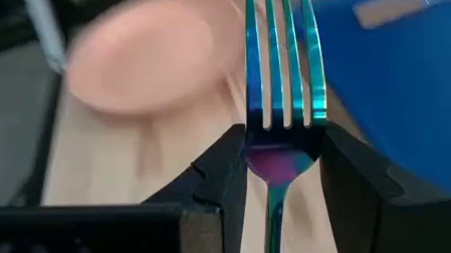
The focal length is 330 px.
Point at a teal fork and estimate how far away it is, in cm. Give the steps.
Position in the image: (281, 147)
Endpoints: (246, 116), (325, 116)
Span in the image = 325 - 246 = 79 px
True span ≈ 2.5 cm
Distance from the camera = focal length * true span / span in the image = 330 * 2.5 / 79 = 10.4 cm
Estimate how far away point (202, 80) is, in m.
0.417
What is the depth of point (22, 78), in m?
0.502
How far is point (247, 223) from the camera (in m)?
0.288
